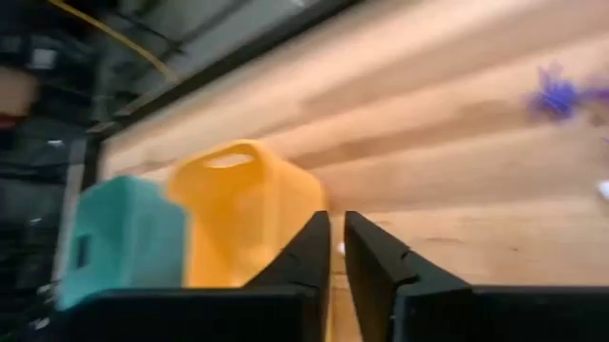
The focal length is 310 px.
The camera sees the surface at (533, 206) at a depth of 17 centimeters.
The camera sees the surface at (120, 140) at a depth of 57 centimeters.
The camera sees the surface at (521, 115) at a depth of 18 centimeters.
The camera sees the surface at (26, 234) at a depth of 273 centimeters.
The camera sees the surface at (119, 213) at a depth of 42 centimeters.
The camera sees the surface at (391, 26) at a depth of 25 centimeters.
